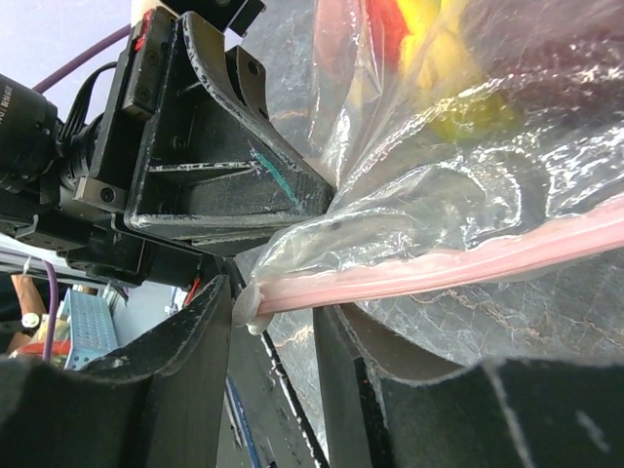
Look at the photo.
**Estimate depth: the spot at (x=574, y=351).**
16.9 cm

**What's the depth of the spot at (x=508, y=337) in this frame?**
19.1 cm

**Camera distance of the spot at (x=199, y=385)?**
7.8 cm

**For this image, determine the depth of the spot at (x=137, y=311).**
68.2 cm

**Which is closest to the camera between the spot at (x=1, y=172) and the spot at (x=276, y=236)?**
the spot at (x=276, y=236)

